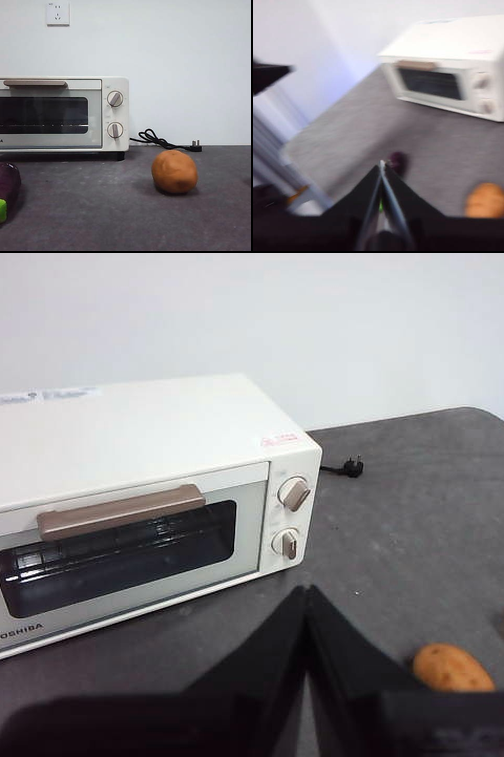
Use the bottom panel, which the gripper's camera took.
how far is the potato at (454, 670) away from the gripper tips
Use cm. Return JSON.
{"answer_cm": 41.5}
